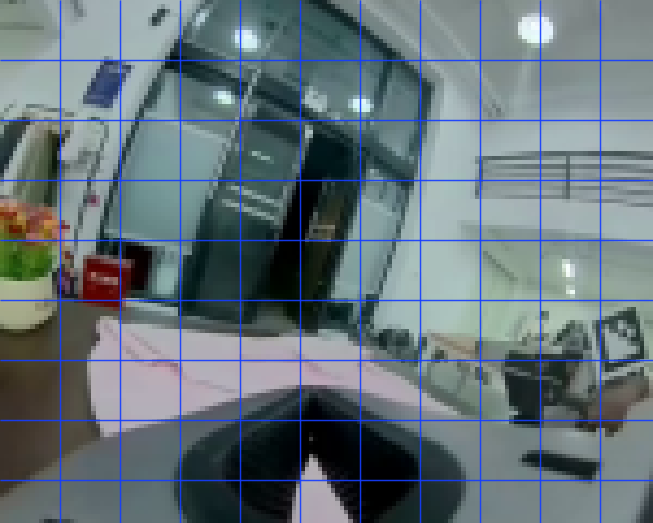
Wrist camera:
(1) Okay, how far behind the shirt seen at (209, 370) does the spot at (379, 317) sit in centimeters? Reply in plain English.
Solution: Around 308 centimetres deeper.
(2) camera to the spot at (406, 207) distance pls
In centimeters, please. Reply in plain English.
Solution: The camera is 350 centimetres from the spot at (406, 207).
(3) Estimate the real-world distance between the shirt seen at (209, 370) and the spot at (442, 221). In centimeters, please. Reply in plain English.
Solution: approx 398 centimetres
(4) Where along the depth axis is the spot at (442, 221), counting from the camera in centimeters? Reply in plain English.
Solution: About 363 centimetres.
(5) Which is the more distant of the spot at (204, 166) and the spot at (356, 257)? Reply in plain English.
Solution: It would be the spot at (356, 257).
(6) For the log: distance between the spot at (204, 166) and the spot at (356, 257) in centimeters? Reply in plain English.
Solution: Best guess: 221 centimetres.
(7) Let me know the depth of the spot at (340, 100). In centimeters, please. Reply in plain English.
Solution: 280 centimetres from the camera.
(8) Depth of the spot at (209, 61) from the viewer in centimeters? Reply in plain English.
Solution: It's roughly 183 centimetres from the lens.
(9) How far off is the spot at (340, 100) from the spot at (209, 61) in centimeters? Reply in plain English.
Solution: Straight line: 167 centimetres.
